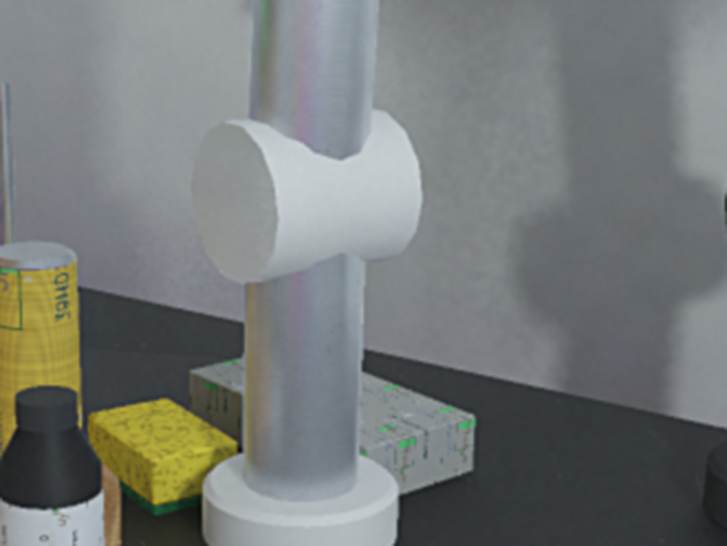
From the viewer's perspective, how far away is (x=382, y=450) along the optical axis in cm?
91.5

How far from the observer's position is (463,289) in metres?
1.326

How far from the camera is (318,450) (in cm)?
82.9

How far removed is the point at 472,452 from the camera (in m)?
0.971

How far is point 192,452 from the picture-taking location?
900 mm

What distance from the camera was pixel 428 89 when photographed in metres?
1.304

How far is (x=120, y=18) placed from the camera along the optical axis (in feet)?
4.786

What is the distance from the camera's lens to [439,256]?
4.370ft

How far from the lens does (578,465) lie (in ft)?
3.255
